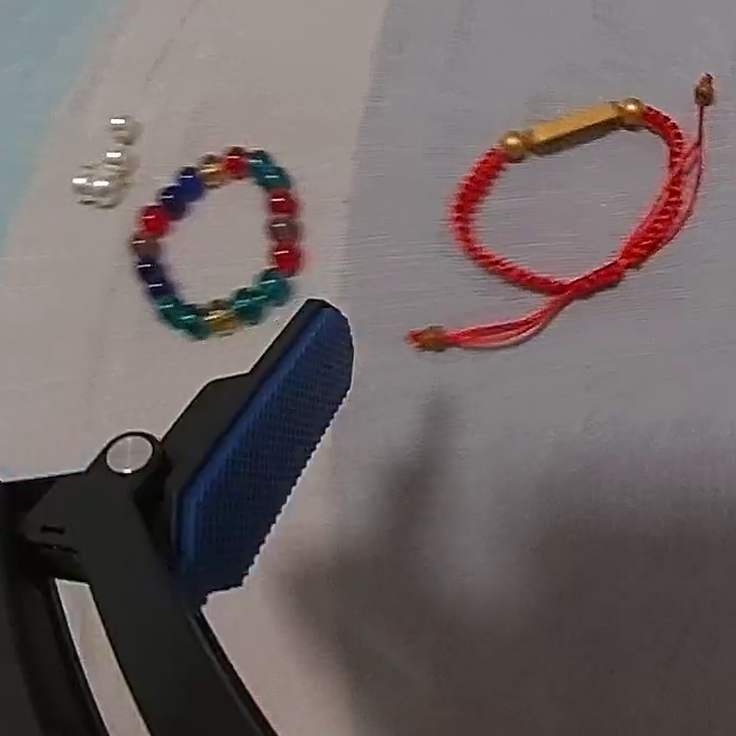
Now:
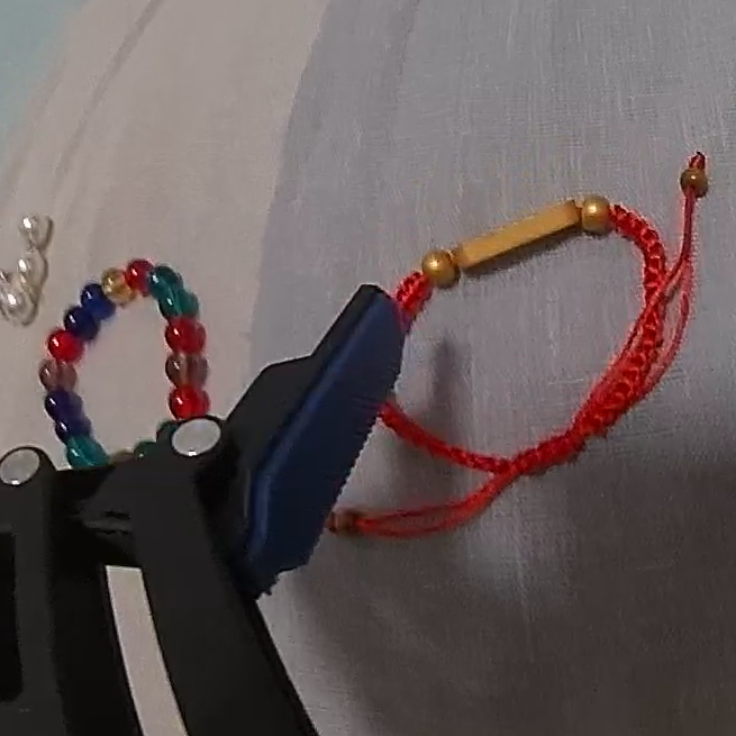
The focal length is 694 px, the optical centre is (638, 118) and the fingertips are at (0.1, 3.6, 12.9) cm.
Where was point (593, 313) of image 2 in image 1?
[631, 180]
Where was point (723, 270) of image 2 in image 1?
[727, 155]
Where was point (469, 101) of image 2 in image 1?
[530, 34]
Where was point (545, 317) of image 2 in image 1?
[595, 182]
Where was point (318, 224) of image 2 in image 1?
[407, 119]
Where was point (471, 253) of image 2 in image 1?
[540, 134]
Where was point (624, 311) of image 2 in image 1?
[653, 180]
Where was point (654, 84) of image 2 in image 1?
[673, 29]
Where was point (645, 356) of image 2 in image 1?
[670, 210]
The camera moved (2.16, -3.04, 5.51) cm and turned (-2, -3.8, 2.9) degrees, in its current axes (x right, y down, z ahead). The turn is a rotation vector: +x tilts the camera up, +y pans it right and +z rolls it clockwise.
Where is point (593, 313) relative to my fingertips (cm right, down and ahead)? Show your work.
Match in image 1: (631, 180)
Lens distortion: small
Without the rotation = (631, 180) rotated by (2, 3.8, -2.9) degrees = (680, 155)
Disparity in y = 155 - 313 = -158 px
Pixels from centre = 155 - 118 = 37 px
Depth = (focal length * move down - pixels from centre * move ahead) / disparity = (694 * (-3.04) - 37 * 5.51) / (-158) = (-2109.76 - 203.87) / (-158) = -2313.63 / (-158) = 14.6 cm
Right of the camera = (x - centre x) * depth / focal length = (593 - 638) * 14.6 / 694 = -0.9 cm
Down from the camera = (y - centre y) * depth / focal length = (313 - 118) * 14.6 / 694 = 4.1 cm
From the fingertips = (right, down, depth) - fingertips = (-0.9, 4.1, 14.6) - (0.1, 3.6, 12.9) = (-1.0, 0.5, 1.7) cm
Is that point where the fingertips would close? maybe
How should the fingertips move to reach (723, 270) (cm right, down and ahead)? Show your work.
Match in image 1: (727, 155)
Lens distortion: small
Without the rotation = (727, 155) rotated by (2, 3.8, -2.9) degrees = (775, 125)
Disparity in y = 125 - 270 = -145 px
Pixels from centre = 125 - 118 = 7 px
Depth = (focal length * move down - pixels from centre * move ahead) / disparity = (694 * (-3.04) - 7 * 5.51) / (-145) = (-2109.76 - 38.57) / (-145) = -2148.33 / (-145) = 14.8 cm
Right of the camera = (x - centre x) * depth / focal length = (723 - 638) * 14.8 / 694 = 1.8 cm
Down from the camera = (y - centre y) * depth / focal length = (270 - 118) * 14.8 / 694 = 3.2 cm
From the fingertips = (right, down, depth) - fingertips = (1.8, 3.2, 14.8) - (0.1, 3.6, 12.9) = (1.7, -0.4, 1.9) cm
Is that point where the fingertips would close? no
